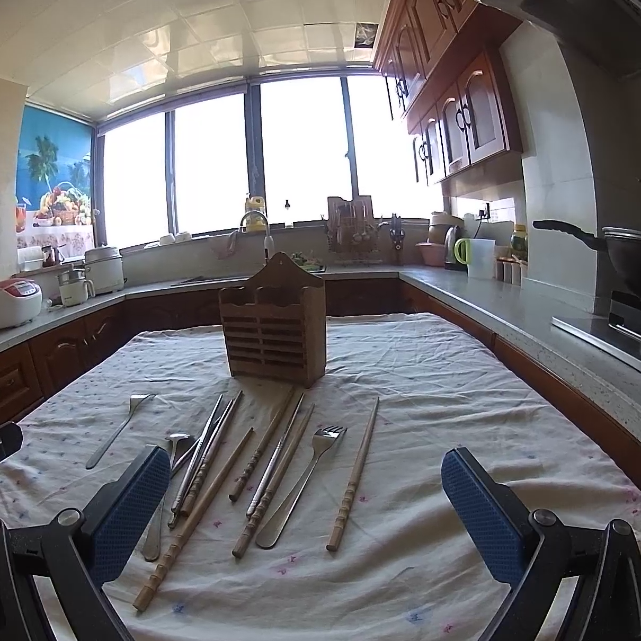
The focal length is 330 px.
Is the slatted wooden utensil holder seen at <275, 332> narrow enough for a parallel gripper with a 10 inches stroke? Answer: Yes
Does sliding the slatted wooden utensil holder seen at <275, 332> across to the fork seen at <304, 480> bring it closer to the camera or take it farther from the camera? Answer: closer
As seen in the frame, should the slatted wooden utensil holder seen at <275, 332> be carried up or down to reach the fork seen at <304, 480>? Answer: down
